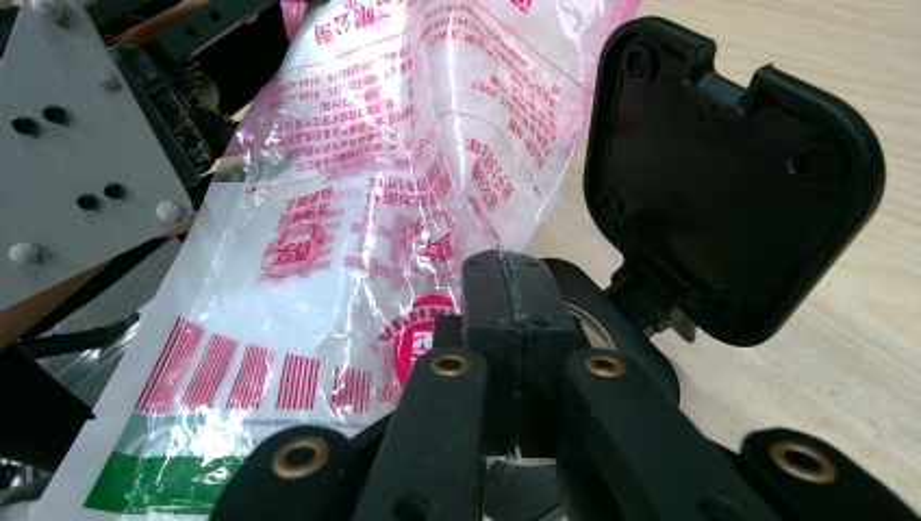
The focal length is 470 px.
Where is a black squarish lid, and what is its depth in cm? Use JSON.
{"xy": [726, 172], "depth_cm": 10.8}
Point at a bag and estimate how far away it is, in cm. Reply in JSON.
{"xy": [359, 237], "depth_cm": 13.0}
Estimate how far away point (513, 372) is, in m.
0.082
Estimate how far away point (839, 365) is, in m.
0.199
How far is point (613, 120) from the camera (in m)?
0.139
